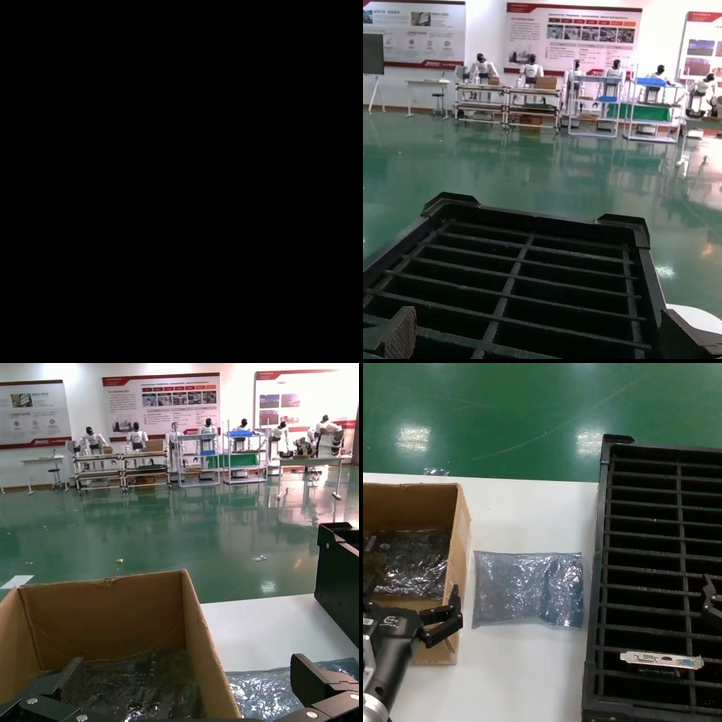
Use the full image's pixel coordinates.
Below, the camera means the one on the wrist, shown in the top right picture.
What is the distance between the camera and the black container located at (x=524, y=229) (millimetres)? I'd estimate 539 millimetres.
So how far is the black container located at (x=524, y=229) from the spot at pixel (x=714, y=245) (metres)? My estimate is 2.332 metres.
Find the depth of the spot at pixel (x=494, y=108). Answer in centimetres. Roughly 597.1 centimetres from the viewpoint.
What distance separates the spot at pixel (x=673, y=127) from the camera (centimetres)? Approximately 586.2 centimetres.
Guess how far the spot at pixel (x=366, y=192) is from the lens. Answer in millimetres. Roughly 2851 millimetres.
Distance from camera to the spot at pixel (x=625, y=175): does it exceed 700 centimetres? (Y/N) N
